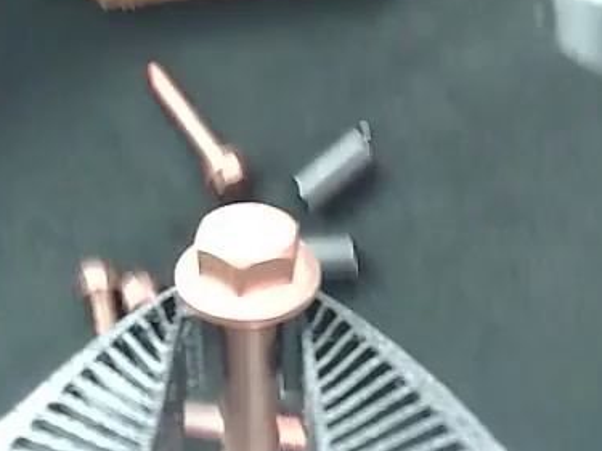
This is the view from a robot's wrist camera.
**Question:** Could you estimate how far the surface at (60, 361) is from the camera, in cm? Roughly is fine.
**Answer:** 31 centimetres

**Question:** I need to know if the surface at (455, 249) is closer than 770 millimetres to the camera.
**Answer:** yes

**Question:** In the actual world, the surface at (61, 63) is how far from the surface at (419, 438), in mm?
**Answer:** 321 millimetres

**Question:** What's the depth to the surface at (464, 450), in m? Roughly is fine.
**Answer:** 0.09 metres

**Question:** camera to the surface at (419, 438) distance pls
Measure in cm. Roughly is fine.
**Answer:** 9 centimetres

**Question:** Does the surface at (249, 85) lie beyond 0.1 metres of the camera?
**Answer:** yes

